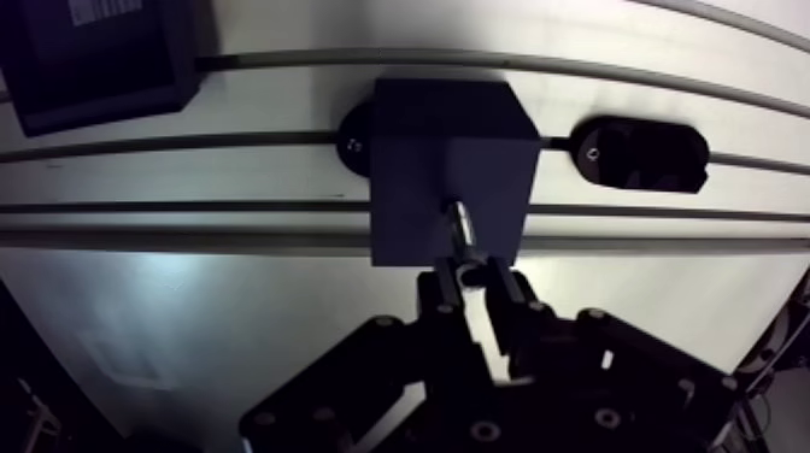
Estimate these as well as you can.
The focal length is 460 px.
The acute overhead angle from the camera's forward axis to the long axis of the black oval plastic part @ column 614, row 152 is 80 degrees.
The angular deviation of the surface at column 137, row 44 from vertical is 87 degrees.
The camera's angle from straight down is 36 degrees.
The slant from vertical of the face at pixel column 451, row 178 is 89 degrees.
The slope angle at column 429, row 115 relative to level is 86 degrees.
